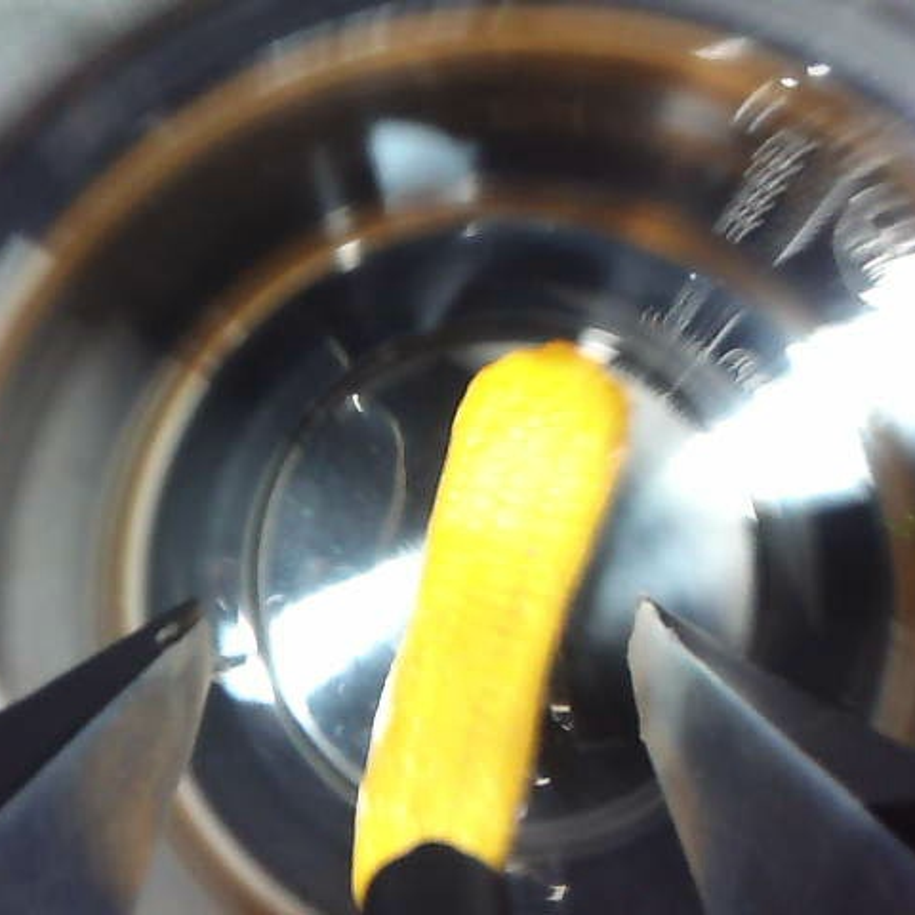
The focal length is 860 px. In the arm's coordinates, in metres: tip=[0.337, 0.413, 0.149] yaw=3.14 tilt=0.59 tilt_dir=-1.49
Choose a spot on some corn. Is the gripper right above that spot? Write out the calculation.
Corn: at (540, 427)
Spot straight below the gripper: (428, 626)
Error right in the image: about 0.023 m
Error up in the image: about 0.040 m
Image right, in the arm's axes = (cos(yaw), sin(yaw)) = (cos(3.14), sin(3.14)) = (-1.000, 0.002)
Image up, in the arm's axes = (-sin(yaw), cos(yaw)) = (-0.002, -1.000)
Move = error right * image right + error up * image up = 0.023 * (-1.000, 0.002) + 0.040 * (-0.002, -1.000) = (-0.023, -0.040) m
New position = tip + move = (0.337, 0.413) + (-0.023, -0.040) = (0.314, 0.373) m
Distance to move = sqrt((-0.023)^2 + (-0.040)^2) = 0.046 m
Lined up (within 0.02 m)? 0.046 >= 0.02, so no
